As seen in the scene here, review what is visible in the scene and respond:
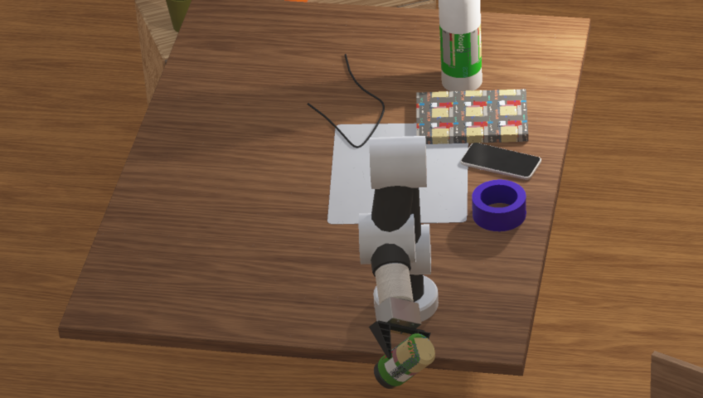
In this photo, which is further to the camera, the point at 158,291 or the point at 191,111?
the point at 191,111

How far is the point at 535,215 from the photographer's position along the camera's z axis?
531.6 cm

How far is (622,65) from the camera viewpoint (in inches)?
282.14

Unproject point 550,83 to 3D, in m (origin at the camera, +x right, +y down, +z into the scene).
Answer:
(0.431, -0.251, 5.675)

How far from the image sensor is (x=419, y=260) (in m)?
4.990

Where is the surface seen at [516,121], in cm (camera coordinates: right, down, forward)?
(35.0, -16.4, 553.9)

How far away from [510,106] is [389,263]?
0.806 meters

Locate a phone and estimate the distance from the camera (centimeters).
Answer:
(501, 161), 545.1 centimeters

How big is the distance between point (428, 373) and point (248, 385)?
429 millimetres

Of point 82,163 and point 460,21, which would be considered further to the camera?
point 82,163

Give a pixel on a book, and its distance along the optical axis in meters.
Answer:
(472, 116), 5.561 meters

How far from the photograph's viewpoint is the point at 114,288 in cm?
520.8

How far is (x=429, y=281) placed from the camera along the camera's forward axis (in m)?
5.117

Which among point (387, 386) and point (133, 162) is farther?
point (133, 162)

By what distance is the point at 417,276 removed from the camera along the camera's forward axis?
504.0 centimetres

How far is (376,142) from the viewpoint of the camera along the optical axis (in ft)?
15.932

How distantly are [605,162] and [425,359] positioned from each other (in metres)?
2.162

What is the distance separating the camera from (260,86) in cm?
572.3

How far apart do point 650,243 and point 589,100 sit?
0.625 metres
